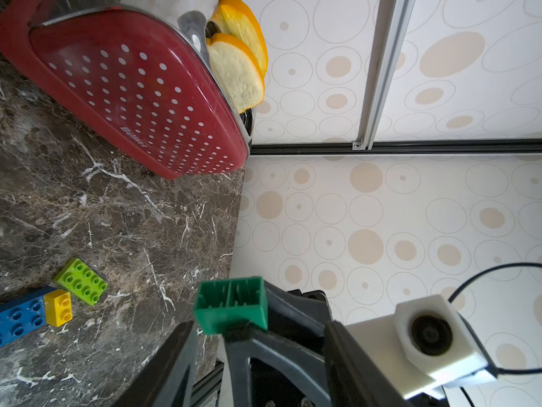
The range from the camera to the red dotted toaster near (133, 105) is 250 millimetres.
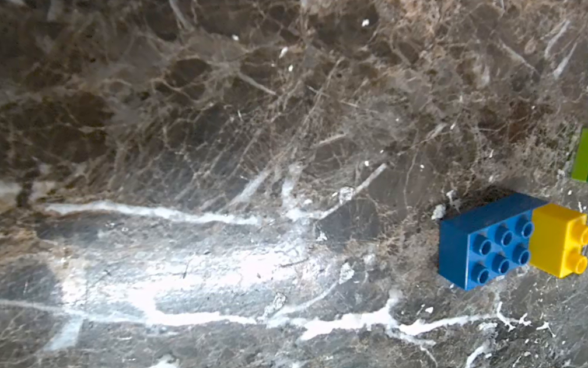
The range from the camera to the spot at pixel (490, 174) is 232 millimetres.
